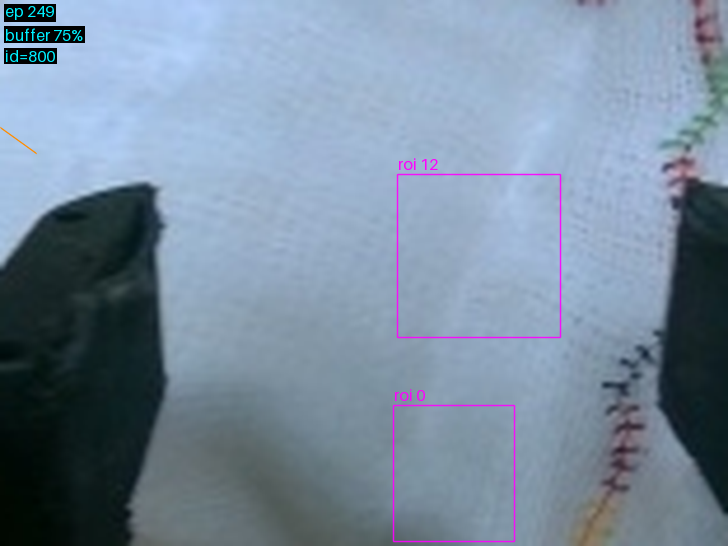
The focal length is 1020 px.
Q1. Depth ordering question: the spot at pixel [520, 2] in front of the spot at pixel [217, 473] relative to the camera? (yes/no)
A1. no

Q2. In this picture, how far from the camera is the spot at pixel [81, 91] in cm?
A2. 14.5

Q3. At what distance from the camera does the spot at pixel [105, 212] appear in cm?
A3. 9.7

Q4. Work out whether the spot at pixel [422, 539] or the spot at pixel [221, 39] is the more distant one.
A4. spot at pixel [221, 39]

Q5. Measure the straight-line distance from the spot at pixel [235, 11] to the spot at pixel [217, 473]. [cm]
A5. 6.7

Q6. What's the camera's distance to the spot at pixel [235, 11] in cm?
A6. 14.8

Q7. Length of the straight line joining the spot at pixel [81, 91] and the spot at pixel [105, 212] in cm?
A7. 5.4

